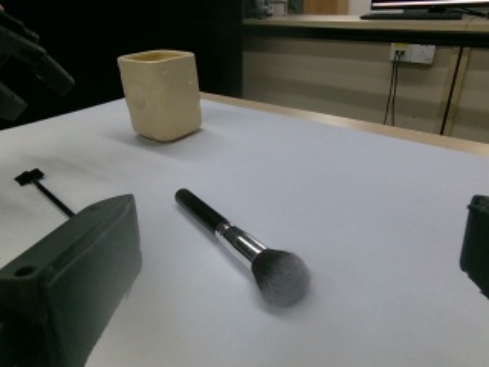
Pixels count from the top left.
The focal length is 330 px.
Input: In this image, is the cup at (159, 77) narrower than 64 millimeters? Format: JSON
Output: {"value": false}
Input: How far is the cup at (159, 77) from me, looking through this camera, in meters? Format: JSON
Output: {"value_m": 0.411}
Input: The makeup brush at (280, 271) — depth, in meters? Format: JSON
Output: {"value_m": 0.206}
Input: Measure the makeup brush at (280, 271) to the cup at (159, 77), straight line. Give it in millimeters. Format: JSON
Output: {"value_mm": 312}
